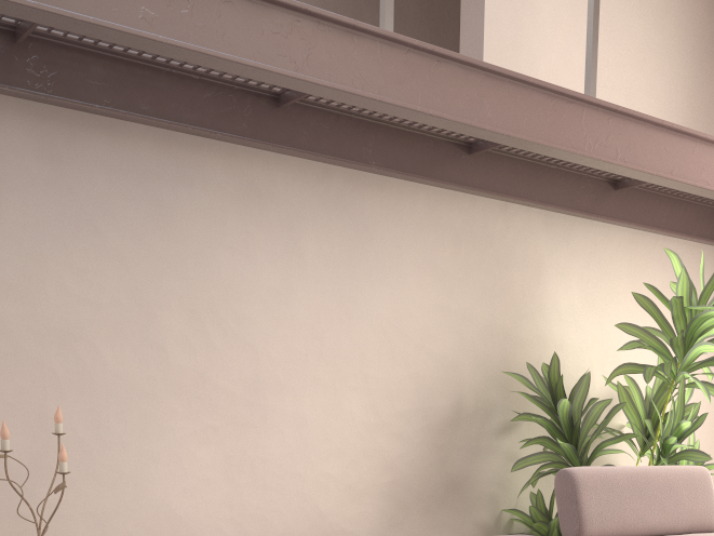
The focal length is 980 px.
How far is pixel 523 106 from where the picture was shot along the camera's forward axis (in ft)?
11.6

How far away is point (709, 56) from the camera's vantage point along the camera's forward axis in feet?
17.6

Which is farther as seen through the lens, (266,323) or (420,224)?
(420,224)

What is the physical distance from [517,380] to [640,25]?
1889 millimetres

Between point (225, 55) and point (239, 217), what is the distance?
88cm

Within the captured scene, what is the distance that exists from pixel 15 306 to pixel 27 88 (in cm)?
65

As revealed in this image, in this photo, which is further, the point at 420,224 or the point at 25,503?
the point at 420,224

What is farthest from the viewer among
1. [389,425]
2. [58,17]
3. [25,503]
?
[389,425]

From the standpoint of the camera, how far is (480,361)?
4224mm

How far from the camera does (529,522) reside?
162 inches

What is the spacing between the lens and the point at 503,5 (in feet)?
15.1

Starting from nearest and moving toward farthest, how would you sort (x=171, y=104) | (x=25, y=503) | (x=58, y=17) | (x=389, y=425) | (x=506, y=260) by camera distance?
(x=58, y=17) < (x=25, y=503) < (x=171, y=104) < (x=389, y=425) < (x=506, y=260)

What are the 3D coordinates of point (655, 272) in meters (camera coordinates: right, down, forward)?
(1.46, 0.01, 4.87)

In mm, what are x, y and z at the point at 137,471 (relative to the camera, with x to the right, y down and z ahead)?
(-750, 680, 3371)

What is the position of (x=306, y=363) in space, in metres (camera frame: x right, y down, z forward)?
(-0.19, 0.35, 3.77)

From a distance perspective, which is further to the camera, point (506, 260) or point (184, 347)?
point (506, 260)

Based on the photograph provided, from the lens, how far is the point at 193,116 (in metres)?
3.64

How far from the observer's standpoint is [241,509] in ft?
11.6

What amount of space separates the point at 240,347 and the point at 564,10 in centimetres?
227

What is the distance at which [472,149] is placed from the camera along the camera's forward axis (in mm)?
4260

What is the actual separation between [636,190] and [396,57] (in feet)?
6.51

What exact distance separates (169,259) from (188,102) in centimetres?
52

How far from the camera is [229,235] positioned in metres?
3.67
